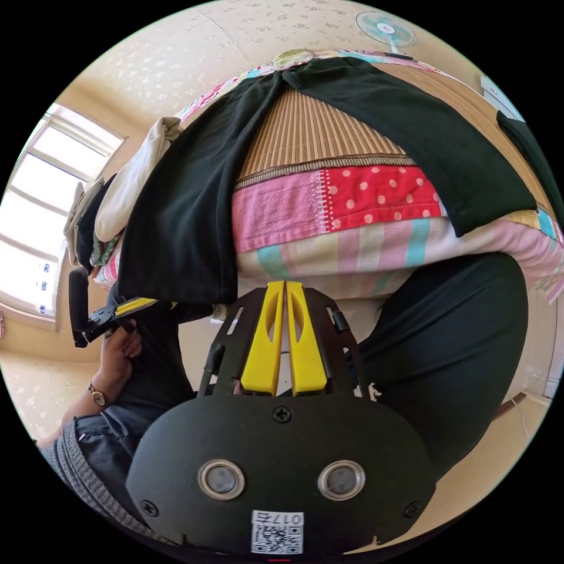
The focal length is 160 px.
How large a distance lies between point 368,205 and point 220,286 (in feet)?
0.60

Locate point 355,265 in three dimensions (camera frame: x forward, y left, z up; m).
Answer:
(0.168, -0.083, 0.024)

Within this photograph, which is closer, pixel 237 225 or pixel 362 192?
pixel 362 192

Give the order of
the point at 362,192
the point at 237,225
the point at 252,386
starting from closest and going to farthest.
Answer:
1. the point at 252,386
2. the point at 362,192
3. the point at 237,225

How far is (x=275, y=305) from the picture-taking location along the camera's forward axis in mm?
104

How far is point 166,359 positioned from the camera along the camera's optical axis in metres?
0.30

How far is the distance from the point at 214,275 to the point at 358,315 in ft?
2.02

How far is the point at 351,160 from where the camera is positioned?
12.3 centimetres

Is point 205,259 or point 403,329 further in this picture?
point 205,259

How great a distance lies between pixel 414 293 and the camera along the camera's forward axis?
0.16 meters

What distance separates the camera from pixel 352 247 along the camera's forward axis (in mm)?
149

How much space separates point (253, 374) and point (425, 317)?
0.15m

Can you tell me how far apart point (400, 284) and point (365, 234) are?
15.5cm

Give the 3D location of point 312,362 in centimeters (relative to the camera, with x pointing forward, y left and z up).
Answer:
(6.7, -1.5, -3.2)

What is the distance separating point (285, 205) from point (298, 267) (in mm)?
71

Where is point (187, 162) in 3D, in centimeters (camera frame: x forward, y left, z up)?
(25.1, 19.1, 26.1)

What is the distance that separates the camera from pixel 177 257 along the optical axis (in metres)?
0.20

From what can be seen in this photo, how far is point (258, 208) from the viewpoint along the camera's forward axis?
0.16 meters

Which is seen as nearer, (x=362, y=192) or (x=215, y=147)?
(x=362, y=192)

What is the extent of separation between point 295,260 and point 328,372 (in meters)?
0.14

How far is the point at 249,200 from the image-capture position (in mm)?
162

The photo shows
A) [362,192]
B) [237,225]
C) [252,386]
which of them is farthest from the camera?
[237,225]

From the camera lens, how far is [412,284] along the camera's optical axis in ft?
0.59
